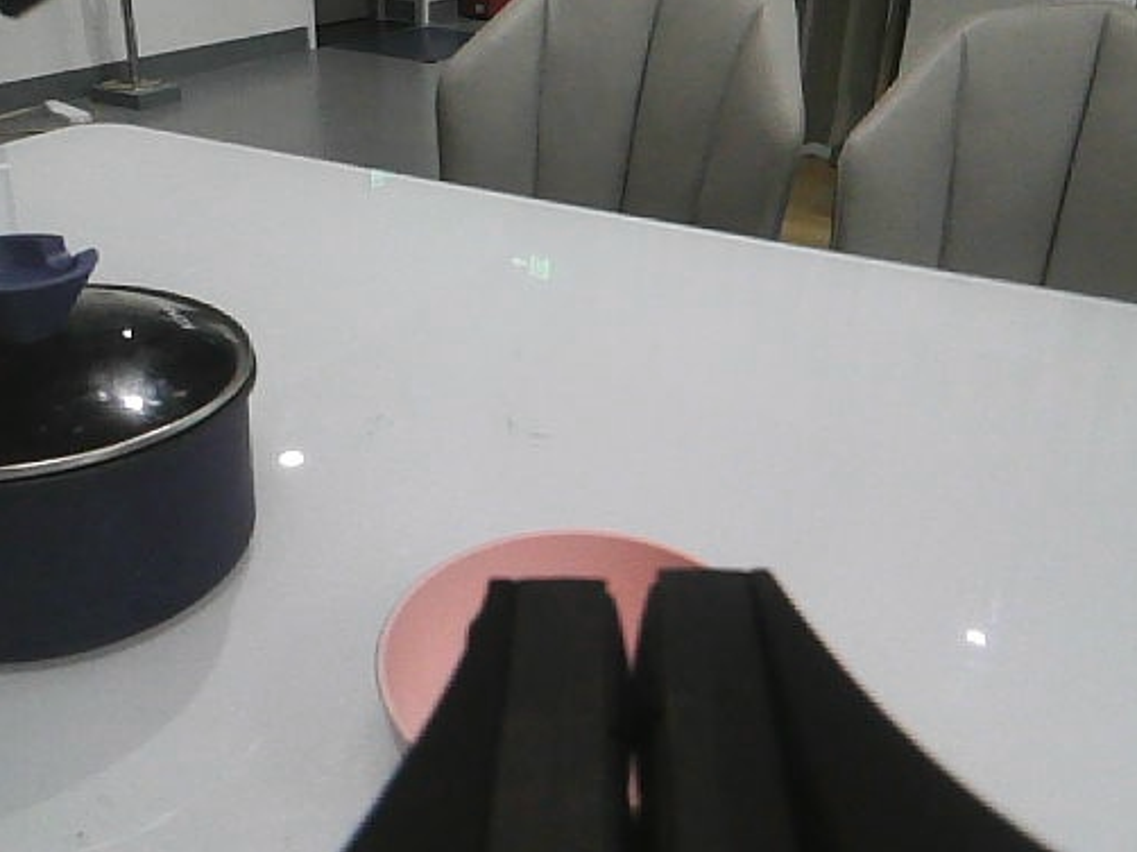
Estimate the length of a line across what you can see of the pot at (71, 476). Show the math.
Actual size ≈ 15.8 cm
Opposite edges: (71, 257), (71, 653)
Size in pixels = 653 - 257 = 396 px
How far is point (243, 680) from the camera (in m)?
0.429
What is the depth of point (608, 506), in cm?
55.6
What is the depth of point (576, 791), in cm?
7.8
